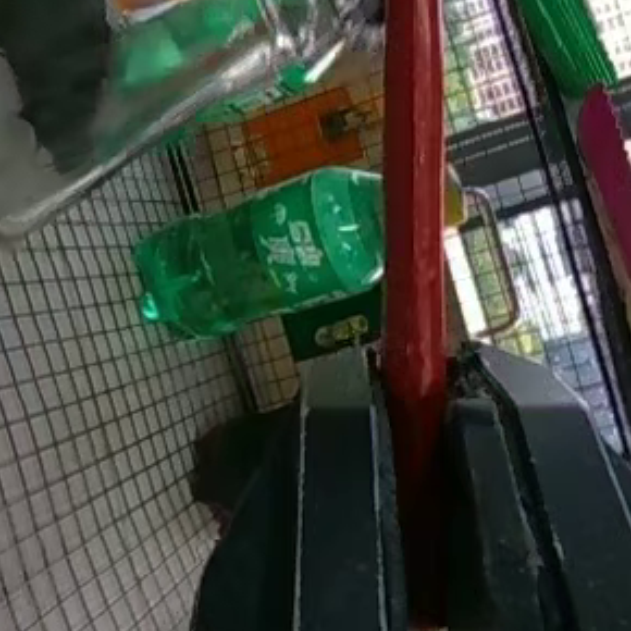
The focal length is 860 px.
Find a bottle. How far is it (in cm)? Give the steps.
Position in the image: (299, 246)
Opposite edges: (247, 200), (282, 312)
Span in the image = √((282 − 247)² + (312 − 200)²) = 117 px
True span ≈ 5.5 cm
Distance = focal length × true span ÷ span in the image = 860 × 5.5 ÷ 117 = 40.4 cm
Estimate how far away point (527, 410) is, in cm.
7.7
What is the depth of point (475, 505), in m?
0.068
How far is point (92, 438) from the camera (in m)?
0.330
